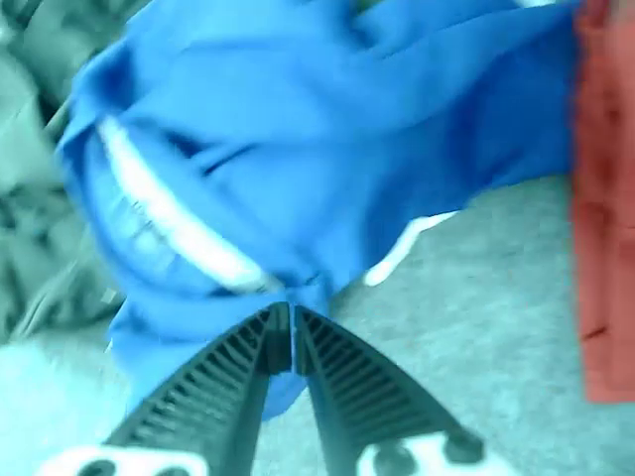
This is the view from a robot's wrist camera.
Estimate the distance that separates the white strip at (x=170, y=228) and the blue shirt at (x=328, y=129).
a. 0.035 m
b. 0.071 m
c. 0.144 m
b
Less than 0.08 m between the lens and the point at (x=61, y=169)?
a. Yes
b. No
b
For this image, determine the depth of the blue shirt at (x=328, y=129).
a. 0.246 m
b. 0.408 m
c. 0.090 m
d. 0.149 m
d
Tell me the distance from the viewpoint to the point at (x=530, y=369).
a. 0.129 m
b. 0.075 m
c. 0.220 m
d. 0.375 m
c
